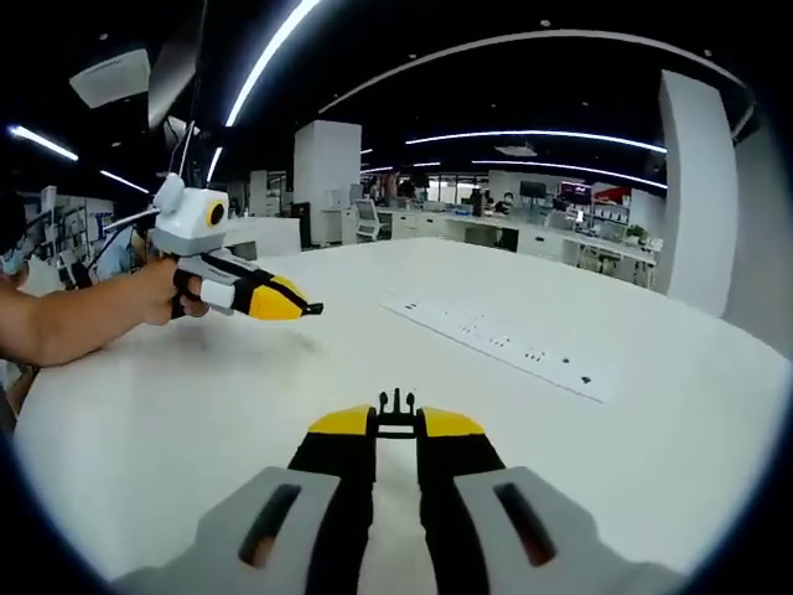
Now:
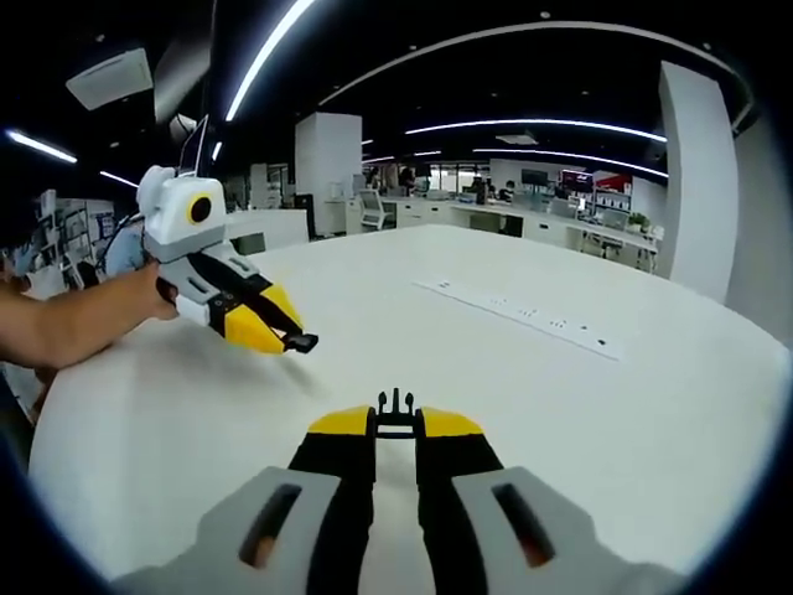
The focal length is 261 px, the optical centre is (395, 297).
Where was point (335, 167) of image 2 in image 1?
[333, 176]
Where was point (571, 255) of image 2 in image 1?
[567, 271]
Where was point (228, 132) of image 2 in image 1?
[228, 137]
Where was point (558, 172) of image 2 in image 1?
[556, 185]
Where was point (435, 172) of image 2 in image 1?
[434, 184]
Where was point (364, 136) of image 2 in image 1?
[364, 146]
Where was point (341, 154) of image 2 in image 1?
[339, 163]
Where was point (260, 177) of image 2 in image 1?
[260, 184]
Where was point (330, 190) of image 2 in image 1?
[327, 199]
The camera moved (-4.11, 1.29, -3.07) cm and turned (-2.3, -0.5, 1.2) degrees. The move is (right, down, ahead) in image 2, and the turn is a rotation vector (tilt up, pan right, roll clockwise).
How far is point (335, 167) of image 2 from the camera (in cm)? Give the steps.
Same point in image 1: (333, 176)
Lens distortion: too large to triangulate
Estimated depth ≈ 416.5 cm
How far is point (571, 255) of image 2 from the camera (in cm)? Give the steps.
Same point in image 1: (567, 271)
Lens distortion: too large to triangulate
Estimated depth ≈ 57.7 cm
